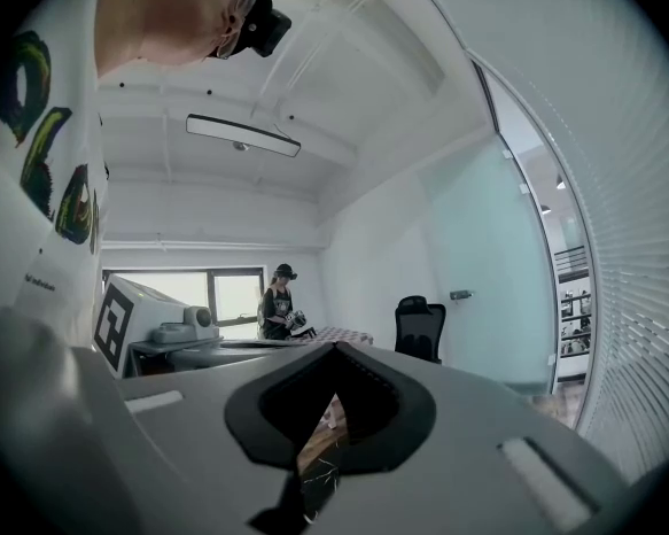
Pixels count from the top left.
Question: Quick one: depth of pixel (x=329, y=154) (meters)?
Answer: 2.23

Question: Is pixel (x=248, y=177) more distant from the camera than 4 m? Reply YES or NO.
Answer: NO

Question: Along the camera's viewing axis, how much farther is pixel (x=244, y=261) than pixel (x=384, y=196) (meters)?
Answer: 0.64

